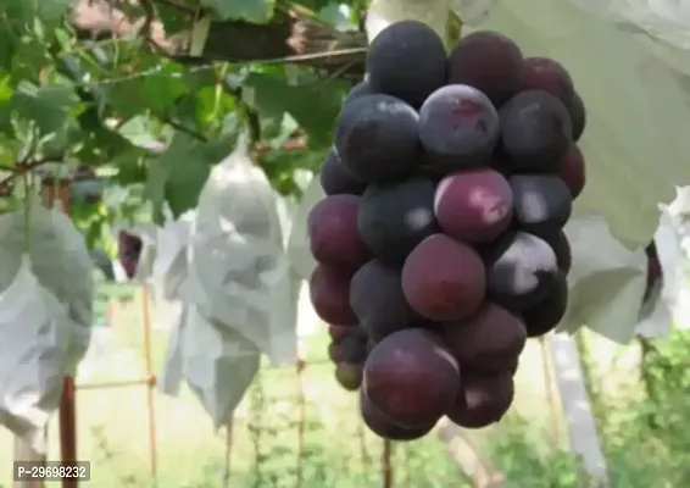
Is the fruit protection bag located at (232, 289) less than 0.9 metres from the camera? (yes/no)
No.
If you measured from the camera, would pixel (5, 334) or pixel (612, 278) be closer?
Pixel (612, 278).
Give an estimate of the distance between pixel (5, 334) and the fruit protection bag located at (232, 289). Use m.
About 0.26 metres.
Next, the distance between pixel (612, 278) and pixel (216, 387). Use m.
About 0.49 metres.
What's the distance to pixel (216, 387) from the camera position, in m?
About 1.96 metres.
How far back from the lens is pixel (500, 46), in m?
About 1.25 metres.
